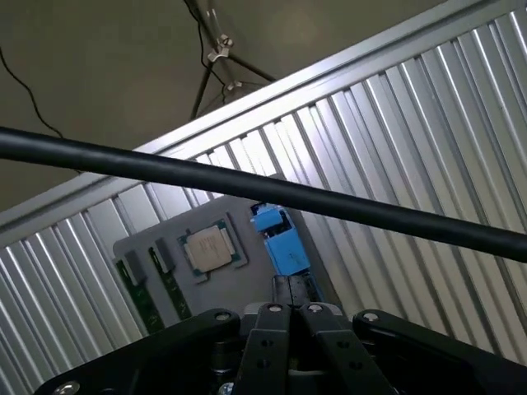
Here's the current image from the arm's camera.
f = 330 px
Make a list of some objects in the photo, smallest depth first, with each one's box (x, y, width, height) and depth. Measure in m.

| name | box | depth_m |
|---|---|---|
| green RAM stick | [116, 260, 49, 74] | 0.338 |
| green RAM stick | [148, 248, 44, 72] | 0.343 |
| black metal tripod | [184, 0, 92, 120] | 0.800 |

